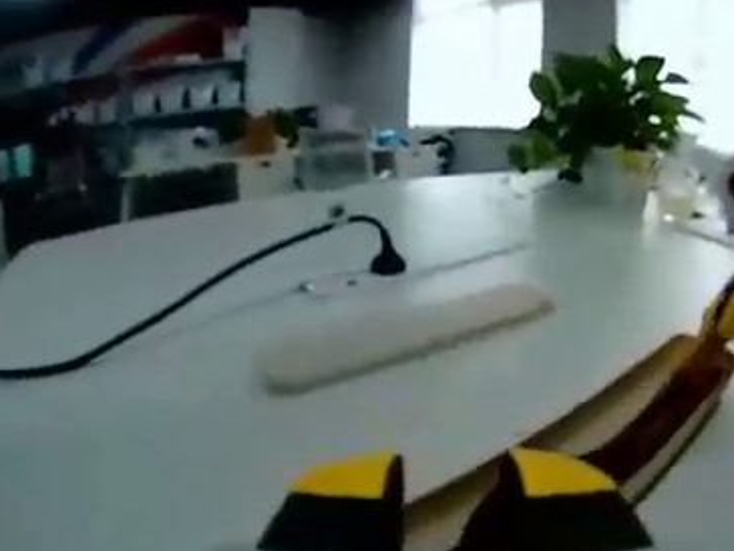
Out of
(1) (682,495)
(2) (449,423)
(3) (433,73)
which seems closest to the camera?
(1) (682,495)

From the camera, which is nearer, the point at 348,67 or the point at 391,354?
the point at 391,354

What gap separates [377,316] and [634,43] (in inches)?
106.80

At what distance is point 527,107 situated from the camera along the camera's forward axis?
9.245ft

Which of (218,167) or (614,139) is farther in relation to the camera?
(218,167)

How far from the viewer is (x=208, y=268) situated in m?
0.470

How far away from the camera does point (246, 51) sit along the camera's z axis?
4.284 m

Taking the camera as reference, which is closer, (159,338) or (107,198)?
(159,338)

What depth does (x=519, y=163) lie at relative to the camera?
2.920 feet

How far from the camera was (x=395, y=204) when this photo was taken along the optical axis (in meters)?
0.795

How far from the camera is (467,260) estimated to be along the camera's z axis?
1.513 ft

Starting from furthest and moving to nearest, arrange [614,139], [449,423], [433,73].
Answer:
[433,73] > [614,139] > [449,423]

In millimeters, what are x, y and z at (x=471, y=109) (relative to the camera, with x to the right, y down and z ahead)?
(863, -1445, 3373)

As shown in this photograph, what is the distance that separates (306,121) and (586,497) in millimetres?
3397

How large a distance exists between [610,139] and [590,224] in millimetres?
290

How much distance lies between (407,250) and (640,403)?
0.343 metres

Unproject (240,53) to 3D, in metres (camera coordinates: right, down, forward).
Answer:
(-1.587, -2.506, 4.255)

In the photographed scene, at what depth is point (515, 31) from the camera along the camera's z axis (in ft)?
8.991

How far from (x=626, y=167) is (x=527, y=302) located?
563 millimetres

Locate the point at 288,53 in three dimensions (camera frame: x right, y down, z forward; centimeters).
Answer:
(-105.9, -262.4, 452.8)

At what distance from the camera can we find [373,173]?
2.803m

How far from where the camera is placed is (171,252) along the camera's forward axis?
546 mm

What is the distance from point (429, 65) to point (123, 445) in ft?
13.734
